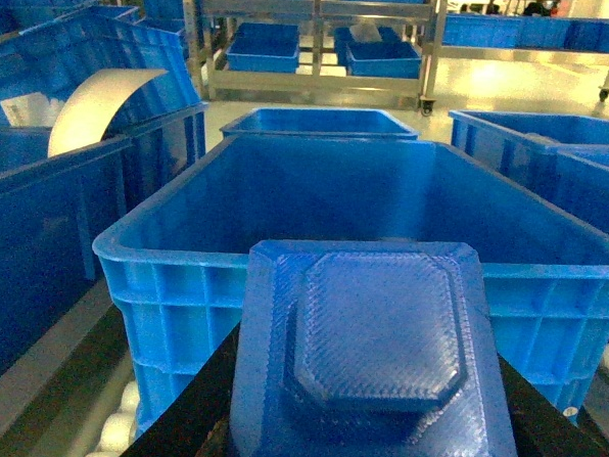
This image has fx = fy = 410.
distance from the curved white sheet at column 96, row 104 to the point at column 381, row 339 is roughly 60.1 cm
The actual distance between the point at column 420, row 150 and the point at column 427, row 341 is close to 57.9 cm.
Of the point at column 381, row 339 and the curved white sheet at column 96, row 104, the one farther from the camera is the curved white sheet at column 96, row 104.
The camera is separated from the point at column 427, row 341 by 6.4 cm.
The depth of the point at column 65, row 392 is 35.9 cm.
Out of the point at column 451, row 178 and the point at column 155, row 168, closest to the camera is the point at column 451, row 178.
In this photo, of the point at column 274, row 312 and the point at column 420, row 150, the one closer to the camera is the point at column 274, row 312.
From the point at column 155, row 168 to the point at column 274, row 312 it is 73.3 cm.
